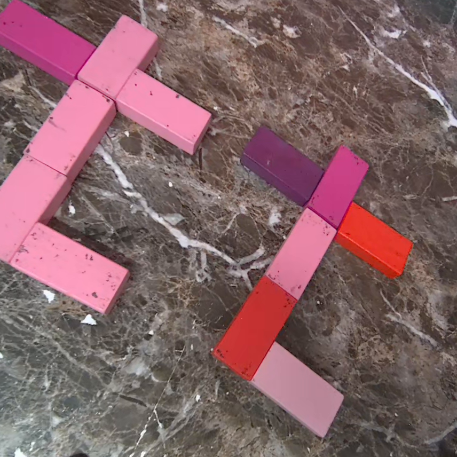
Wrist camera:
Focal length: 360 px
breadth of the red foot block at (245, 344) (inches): 1
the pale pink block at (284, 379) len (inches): 2
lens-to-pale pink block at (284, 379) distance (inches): 9
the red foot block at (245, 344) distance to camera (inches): 9
